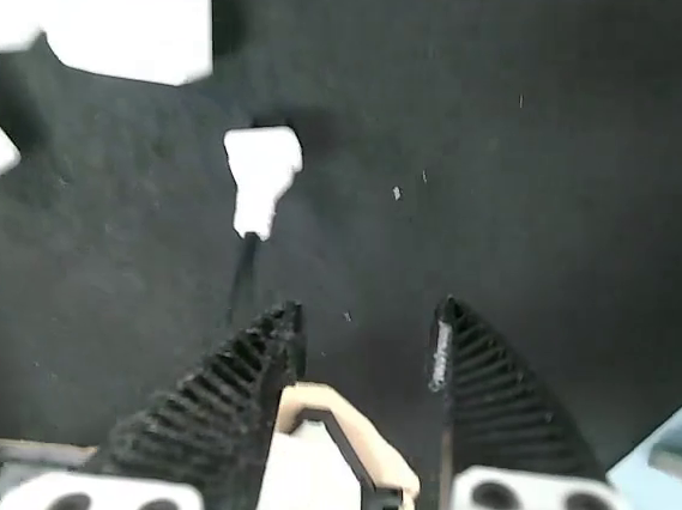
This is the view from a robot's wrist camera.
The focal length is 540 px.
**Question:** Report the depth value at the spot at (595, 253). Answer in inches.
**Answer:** 8.4

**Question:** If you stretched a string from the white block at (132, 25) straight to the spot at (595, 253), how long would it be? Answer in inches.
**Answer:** 7.1

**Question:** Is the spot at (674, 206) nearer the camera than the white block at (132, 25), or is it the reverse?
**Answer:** white block at (132, 25)

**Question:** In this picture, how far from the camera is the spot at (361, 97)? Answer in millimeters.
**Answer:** 188

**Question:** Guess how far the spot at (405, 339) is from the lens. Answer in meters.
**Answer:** 0.235

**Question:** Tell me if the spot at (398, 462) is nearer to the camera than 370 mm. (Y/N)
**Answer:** Y.

